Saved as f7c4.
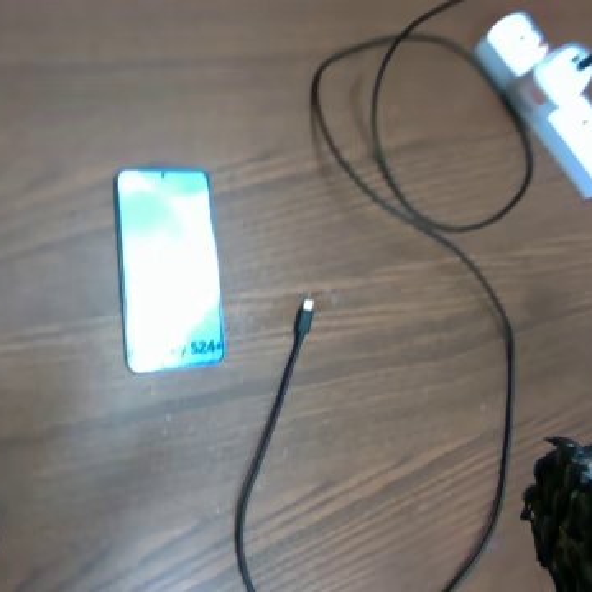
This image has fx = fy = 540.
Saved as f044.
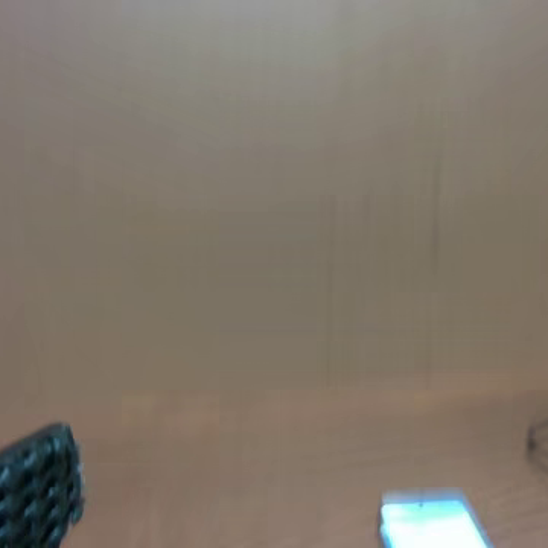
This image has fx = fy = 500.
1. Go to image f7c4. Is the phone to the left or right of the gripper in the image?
left
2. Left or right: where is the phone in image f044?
right
